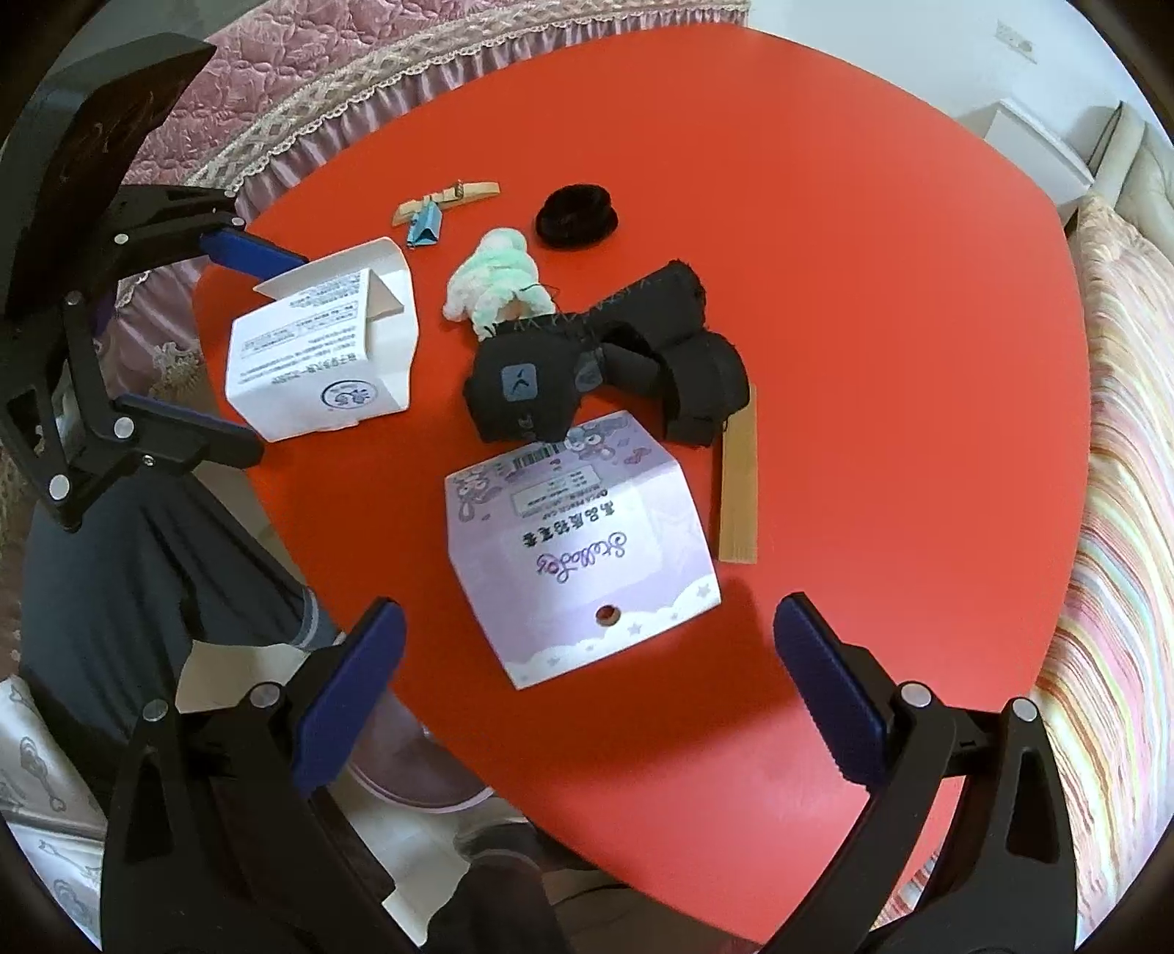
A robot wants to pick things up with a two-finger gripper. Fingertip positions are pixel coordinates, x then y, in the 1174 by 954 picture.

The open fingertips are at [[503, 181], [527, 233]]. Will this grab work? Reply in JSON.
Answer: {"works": false, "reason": "slips"}

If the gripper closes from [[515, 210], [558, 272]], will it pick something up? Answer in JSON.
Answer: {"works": false, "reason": "slips"}

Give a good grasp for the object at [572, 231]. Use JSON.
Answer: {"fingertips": [[542, 198], [622, 253]]}

